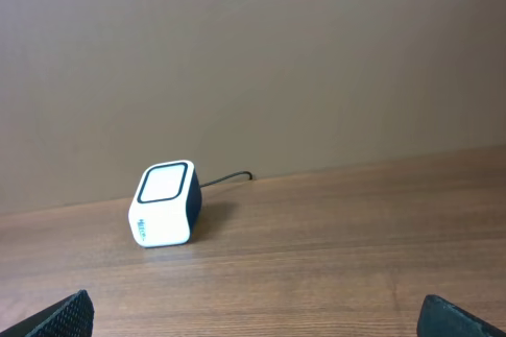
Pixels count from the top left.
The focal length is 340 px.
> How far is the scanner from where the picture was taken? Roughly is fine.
49 cm
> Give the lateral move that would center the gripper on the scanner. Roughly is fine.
Left: 13 cm
